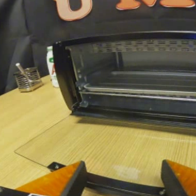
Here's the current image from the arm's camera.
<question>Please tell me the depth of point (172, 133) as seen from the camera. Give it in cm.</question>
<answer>About 28 cm.</answer>
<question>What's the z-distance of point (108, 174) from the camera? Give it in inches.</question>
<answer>Roughly 9 in from the viewpoint.</answer>
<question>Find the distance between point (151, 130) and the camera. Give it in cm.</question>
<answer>30 cm from the camera.</answer>
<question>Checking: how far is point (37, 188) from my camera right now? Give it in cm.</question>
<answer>Roughly 10 cm.</answer>
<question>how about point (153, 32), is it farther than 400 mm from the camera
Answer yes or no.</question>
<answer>no</answer>
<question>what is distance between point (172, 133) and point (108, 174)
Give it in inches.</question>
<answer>6 in or so.</answer>
